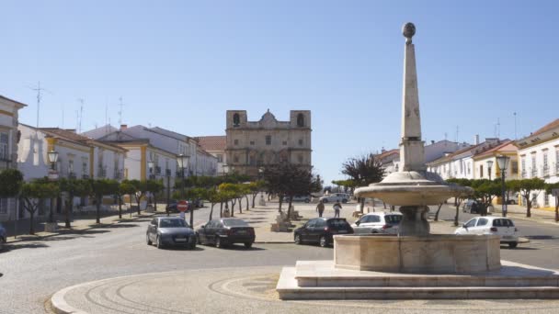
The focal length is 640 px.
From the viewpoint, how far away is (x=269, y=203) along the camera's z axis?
3059 inches

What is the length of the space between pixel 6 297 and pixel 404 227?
784 centimetres

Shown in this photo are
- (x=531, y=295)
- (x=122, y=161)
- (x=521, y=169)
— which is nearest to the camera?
(x=531, y=295)

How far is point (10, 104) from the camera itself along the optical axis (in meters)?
42.0

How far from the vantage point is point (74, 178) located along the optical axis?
47594 millimetres

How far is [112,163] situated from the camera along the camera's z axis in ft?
213

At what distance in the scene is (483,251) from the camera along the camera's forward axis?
12.1 meters

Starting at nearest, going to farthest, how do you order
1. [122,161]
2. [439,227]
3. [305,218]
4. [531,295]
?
[531,295] → [439,227] → [305,218] → [122,161]

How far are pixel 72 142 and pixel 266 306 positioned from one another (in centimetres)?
4717

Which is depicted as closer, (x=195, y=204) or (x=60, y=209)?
(x=60, y=209)

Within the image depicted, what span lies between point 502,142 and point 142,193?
142 feet

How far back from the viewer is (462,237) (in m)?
12.1

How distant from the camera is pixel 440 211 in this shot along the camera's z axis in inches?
2167

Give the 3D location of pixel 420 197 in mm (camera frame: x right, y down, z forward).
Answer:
(2794, 810, 12633)

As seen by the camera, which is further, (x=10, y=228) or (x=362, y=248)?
(x=10, y=228)

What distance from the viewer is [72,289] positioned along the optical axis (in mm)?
12172

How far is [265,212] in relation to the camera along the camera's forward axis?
57969 millimetres

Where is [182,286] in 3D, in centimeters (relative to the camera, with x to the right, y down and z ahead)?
(-192, 258, 1264)

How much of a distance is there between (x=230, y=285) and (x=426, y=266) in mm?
3861

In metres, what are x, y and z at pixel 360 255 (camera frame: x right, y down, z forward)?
(1.55, 1.89, 12.18)

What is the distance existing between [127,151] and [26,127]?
2251 centimetres

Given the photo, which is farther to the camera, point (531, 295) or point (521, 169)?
point (521, 169)

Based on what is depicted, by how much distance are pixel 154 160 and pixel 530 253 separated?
197 ft
